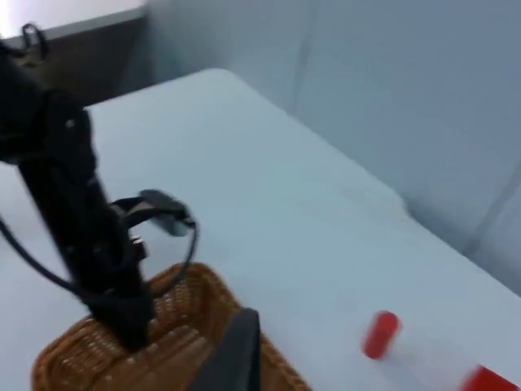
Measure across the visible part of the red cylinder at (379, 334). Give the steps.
True size ≈ 2.7 cm
Opposite edges: (369, 329), (391, 340)
Apparent size = √((391 − 369)² + (340 − 329)²) = 25 px
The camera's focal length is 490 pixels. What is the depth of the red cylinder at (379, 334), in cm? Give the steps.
Distance = focal length × true size / apparent size = 490 × 2.7 / 25 = 52.9 cm
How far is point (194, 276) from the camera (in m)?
0.55
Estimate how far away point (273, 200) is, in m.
0.79
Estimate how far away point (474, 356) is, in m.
0.62
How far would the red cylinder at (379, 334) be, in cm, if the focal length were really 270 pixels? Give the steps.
Distance = focal length × true size / apparent size = 270 × 2.7 / 25 = 29.2 cm
